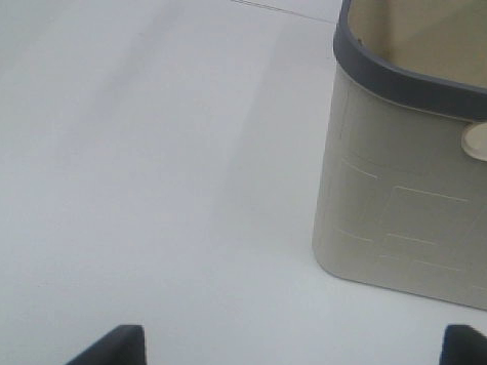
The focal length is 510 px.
Q1. Fingertips: closer than 10 centimeters to the beige basket at (x=425, y=225)? Answer yes or no.
A1. no

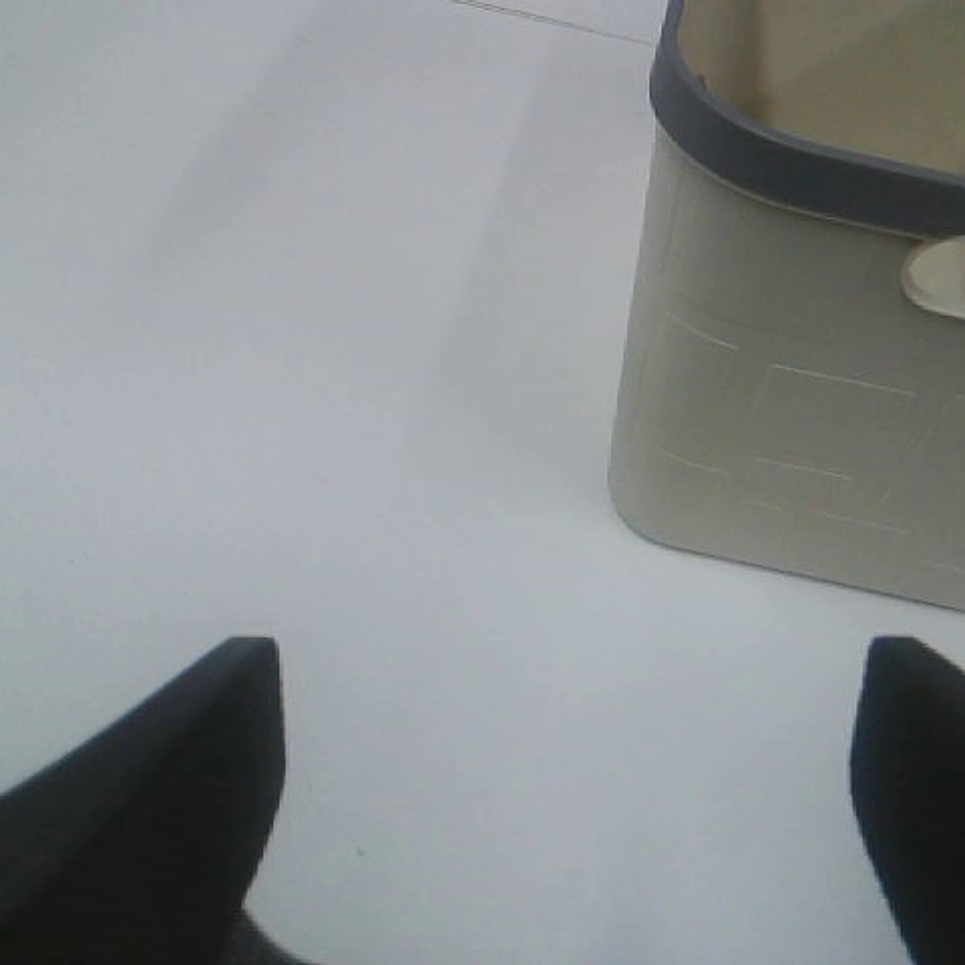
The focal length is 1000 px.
Q2. Fingertips: closer than 10 centimeters to the beige basket at (x=871, y=463)? Answer yes or no.
A2. no

